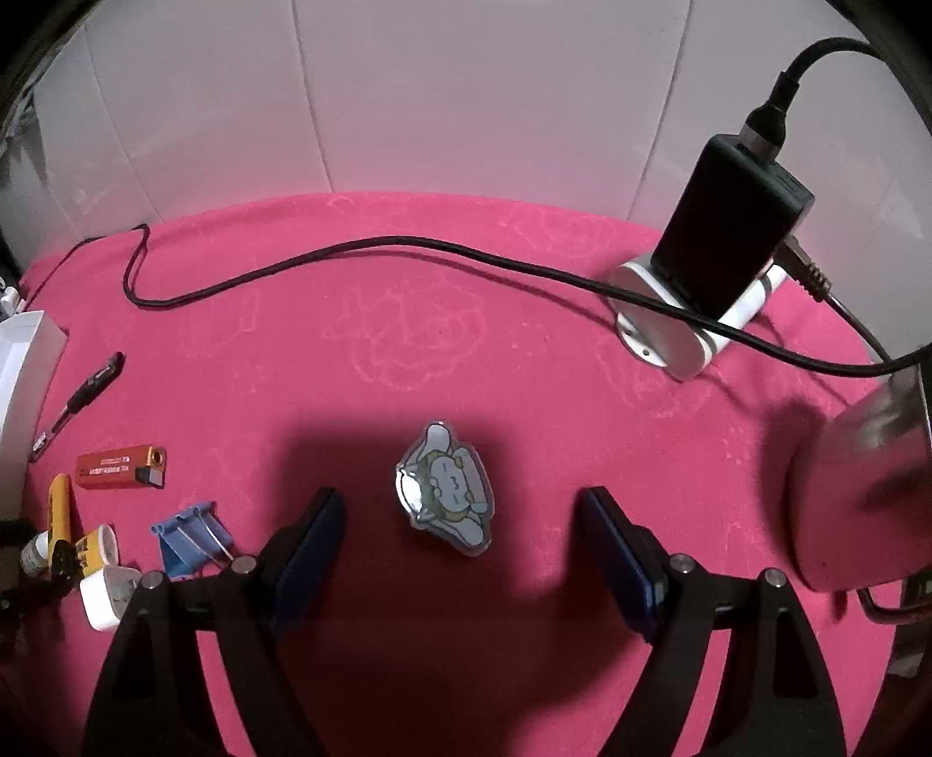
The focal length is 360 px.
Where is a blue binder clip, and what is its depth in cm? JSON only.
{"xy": [189, 536], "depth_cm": 9.0}
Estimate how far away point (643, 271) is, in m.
0.13
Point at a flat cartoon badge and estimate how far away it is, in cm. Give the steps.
Location: (445, 484)
Opposite edges: (404, 455), (490, 525)
Size in the image = sqrt((490 - 404)^2 + (525 - 455)^2) = 111 px
Physical size ≈ 3.5 cm
Depth = focal length * physical size / size in the image = 360 * 3.5 / 111 = 11.4 cm
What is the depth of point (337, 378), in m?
0.14
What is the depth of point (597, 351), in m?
0.14
